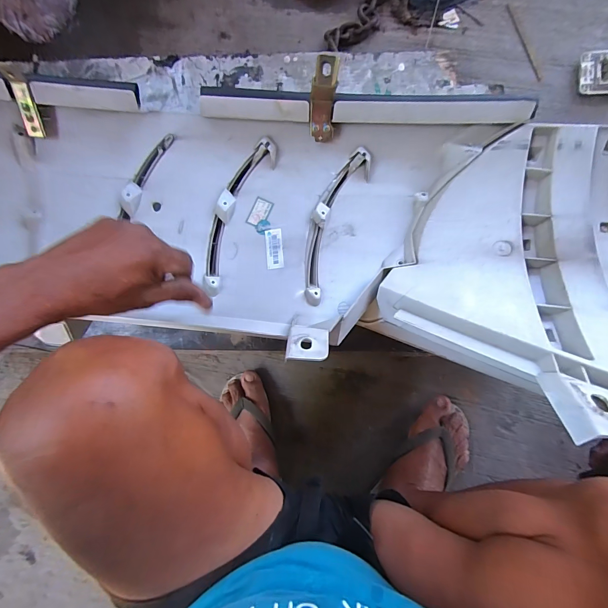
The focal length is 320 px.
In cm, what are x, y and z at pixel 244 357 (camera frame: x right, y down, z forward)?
(-10.7, 9.5, 58.6)

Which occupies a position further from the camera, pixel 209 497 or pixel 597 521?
pixel 209 497

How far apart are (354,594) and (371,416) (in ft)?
1.076

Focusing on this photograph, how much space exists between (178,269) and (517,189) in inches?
15.89

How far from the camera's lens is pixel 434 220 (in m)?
0.404

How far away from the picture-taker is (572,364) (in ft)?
1.034

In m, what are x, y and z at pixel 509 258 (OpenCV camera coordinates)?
(0.247, -0.055, 0.375)

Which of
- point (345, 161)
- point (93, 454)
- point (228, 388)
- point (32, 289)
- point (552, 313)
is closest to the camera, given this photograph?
point (93, 454)

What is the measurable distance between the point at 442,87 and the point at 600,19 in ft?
0.910

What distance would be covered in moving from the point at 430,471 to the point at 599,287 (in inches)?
13.26

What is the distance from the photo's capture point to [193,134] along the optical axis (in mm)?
416

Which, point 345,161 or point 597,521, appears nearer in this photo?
point 597,521

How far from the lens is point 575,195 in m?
0.377

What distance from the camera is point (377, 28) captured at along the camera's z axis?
0.506 metres

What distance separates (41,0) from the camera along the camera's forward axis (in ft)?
1.742

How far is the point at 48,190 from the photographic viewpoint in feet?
1.425

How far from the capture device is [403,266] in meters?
0.395

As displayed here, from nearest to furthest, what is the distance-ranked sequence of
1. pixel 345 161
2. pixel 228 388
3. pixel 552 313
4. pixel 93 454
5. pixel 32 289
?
pixel 93 454 < pixel 32 289 < pixel 552 313 < pixel 345 161 < pixel 228 388

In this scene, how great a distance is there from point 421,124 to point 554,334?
0.960ft

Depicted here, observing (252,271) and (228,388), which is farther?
(228,388)

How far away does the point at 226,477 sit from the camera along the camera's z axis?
27.5 centimetres

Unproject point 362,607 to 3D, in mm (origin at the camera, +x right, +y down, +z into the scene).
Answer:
(42, 213, 235)

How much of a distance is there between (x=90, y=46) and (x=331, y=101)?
48.8cm
